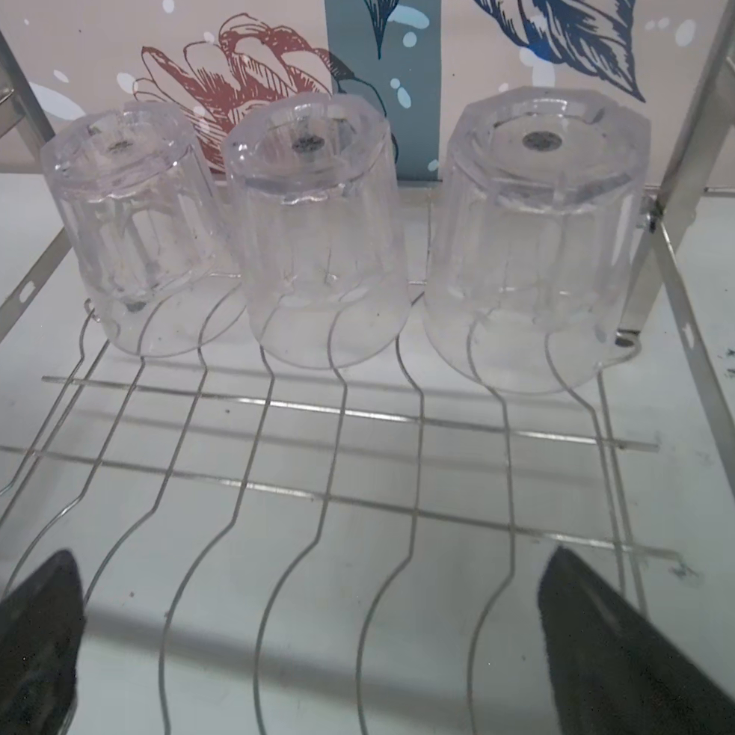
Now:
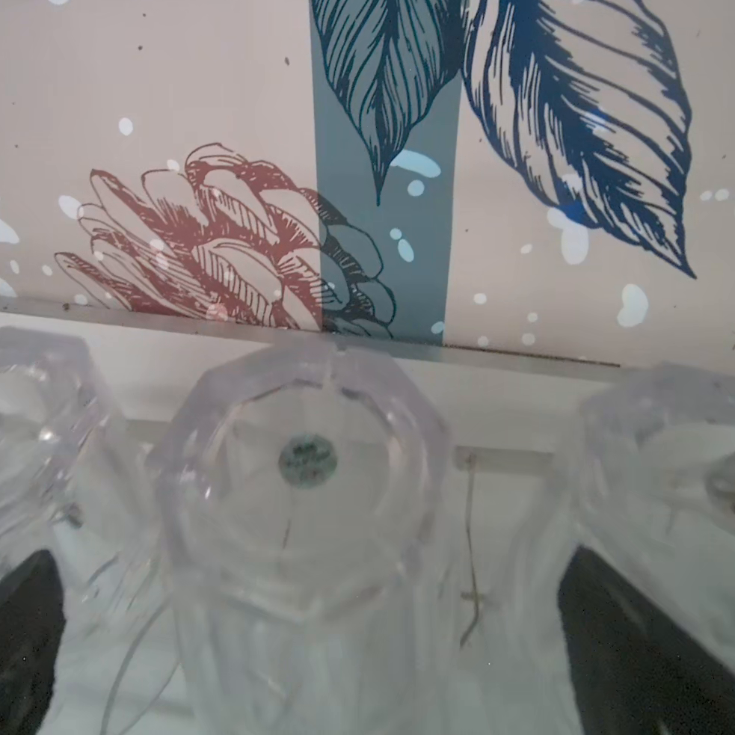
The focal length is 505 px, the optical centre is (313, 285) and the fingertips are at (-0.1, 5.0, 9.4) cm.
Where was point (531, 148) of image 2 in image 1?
out of view
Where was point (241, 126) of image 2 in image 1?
out of view
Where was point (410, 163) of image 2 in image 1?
[403, 17]
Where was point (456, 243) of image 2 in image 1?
[445, 87]
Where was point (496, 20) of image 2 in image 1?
out of view
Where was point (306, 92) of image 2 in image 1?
out of view
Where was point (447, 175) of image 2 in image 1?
[435, 25]
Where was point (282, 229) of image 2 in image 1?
[301, 87]
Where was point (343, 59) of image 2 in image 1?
out of view
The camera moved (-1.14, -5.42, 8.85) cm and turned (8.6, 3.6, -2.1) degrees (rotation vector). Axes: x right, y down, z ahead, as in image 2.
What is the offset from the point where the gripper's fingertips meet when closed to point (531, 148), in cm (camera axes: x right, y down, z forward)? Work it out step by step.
In image 1: out of view, so can't triangulate
Estimated depth ≈ 28.5 cm
Right of the camera ≈ 12.3 cm
Down from the camera ≈ -7.3 cm
From the fingertips = (right, down, depth) - fingertips = (12.3, -7.3, 28.5) - (-0.1, 5.0, 9.4) = (12.4, -12.3, 19.1) cm
Between the fingers? no
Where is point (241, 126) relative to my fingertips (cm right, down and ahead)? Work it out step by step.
In image 1: out of view, so can't triangulate
Estimated depth ≈ 31.6 cm
Right of the camera ≈ -4.5 cm
Down from the camera ≈ -9.3 cm
From the fingertips = (right, down, depth) - fingertips = (-4.5, -9.3, 31.6) - (-0.1, 5.0, 9.4) = (-4.4, -14.3, 22.2) cm
Between the fingers? no
